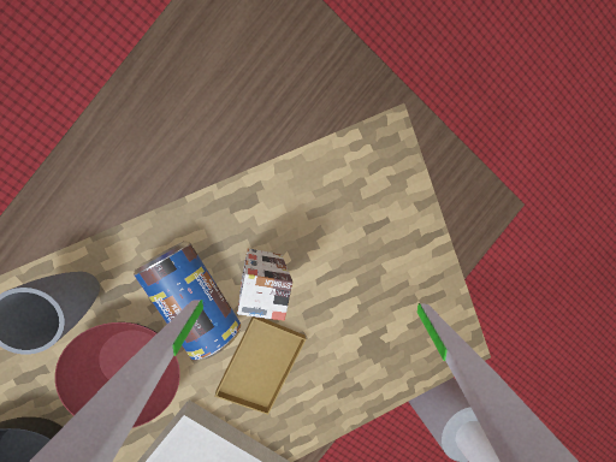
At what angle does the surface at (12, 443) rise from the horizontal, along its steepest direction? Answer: about 0 deg
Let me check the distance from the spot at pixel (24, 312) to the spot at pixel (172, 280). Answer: about 14.5 cm
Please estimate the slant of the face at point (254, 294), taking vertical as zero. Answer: about 90 deg
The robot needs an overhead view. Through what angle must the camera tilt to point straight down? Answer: about 12 deg
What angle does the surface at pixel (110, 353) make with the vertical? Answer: about 90 deg
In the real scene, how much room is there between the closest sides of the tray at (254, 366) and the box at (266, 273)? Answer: about 4.6 cm
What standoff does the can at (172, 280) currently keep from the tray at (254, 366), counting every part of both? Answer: about 1.5 cm
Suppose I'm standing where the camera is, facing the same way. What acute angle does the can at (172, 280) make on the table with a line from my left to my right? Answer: about 62 deg
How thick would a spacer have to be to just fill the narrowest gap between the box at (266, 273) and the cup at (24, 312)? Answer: about 15.3 cm
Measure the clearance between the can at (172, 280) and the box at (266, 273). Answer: about 2.4 cm
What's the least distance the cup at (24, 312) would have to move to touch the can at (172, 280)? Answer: about 4.8 cm
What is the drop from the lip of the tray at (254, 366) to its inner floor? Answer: about 1.1 cm
